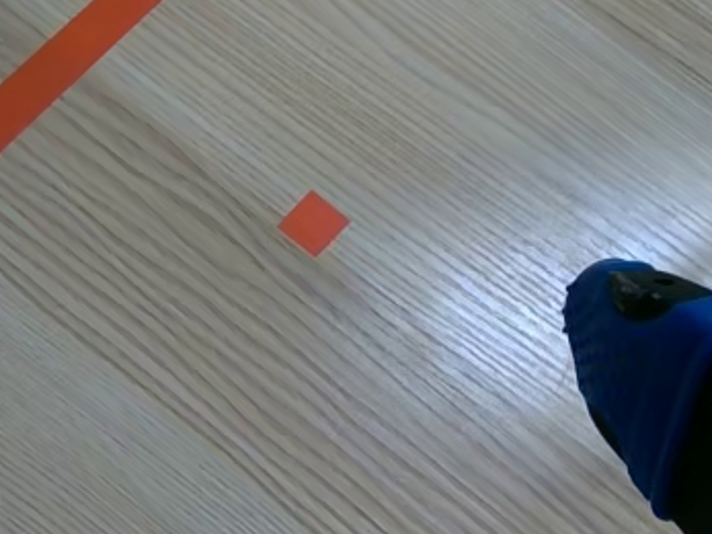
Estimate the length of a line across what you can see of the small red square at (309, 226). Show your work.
Real size ≈ 2.0 cm
Edge pixels: (295, 241), (332, 205)
Size in pixels = √((332 - 295)² + (241 - 205)²) = 52 px
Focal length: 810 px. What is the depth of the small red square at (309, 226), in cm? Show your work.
Distance from the camera = focal length · real size / size in pixels = 810 · 2.0 / 52 = 31.2 cm
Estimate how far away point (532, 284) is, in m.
0.316
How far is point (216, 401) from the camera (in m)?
0.284
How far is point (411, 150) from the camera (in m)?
0.327
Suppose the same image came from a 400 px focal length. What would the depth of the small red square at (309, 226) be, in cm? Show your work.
Distance from the camera = focal length · real size / size in pixels = 400 · 2.0 / 52 = 15.4 cm
